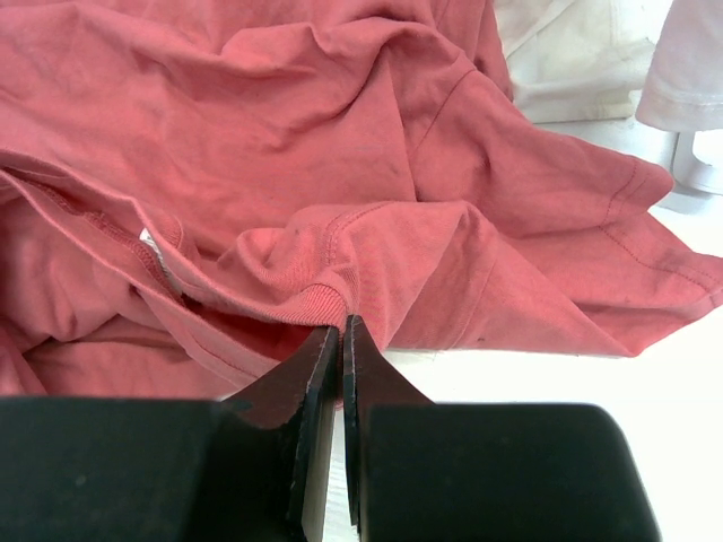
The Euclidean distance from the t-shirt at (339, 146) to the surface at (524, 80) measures 11.9 cm.
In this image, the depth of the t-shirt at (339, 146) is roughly 23.1 cm.
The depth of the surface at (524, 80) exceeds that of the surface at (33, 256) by 3.9 cm.
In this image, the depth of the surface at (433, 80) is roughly 21.7 cm.
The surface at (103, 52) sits 24.9 cm from the camera.
